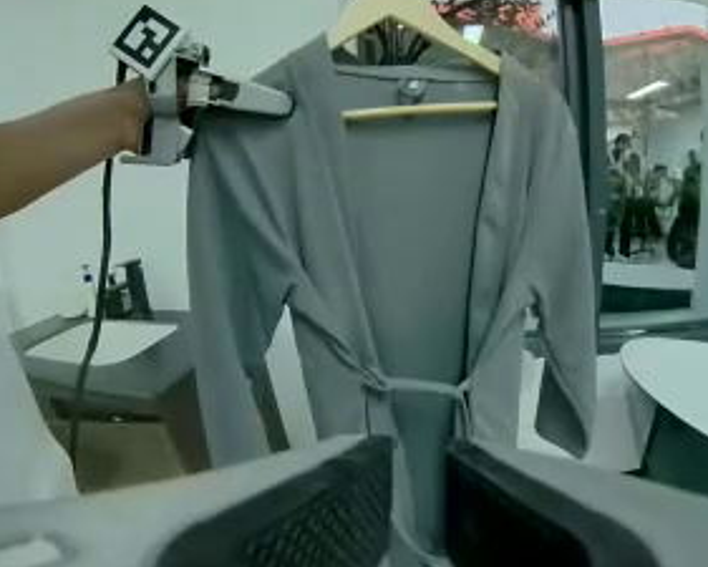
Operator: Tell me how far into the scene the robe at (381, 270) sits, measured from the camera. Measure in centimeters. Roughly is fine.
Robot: 43 centimeters
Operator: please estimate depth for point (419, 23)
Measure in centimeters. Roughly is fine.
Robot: 37 centimeters
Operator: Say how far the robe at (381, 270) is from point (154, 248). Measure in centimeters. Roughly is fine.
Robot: 96 centimeters
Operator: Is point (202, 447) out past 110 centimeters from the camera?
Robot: no
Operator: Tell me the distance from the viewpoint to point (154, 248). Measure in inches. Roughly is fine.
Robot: 45 inches
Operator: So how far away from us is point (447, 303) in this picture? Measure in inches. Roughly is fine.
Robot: 17 inches
